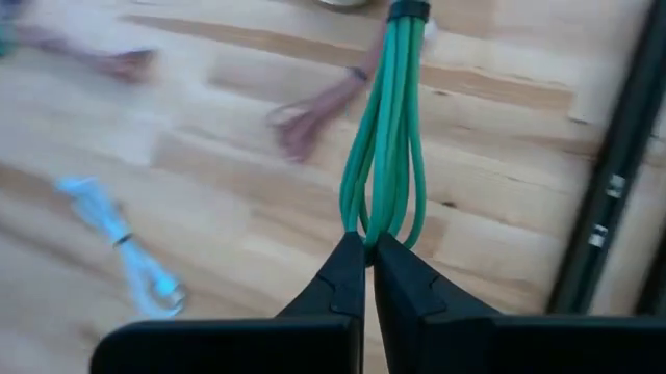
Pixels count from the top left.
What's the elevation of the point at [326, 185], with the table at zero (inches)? 0.0
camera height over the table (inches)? 11.5
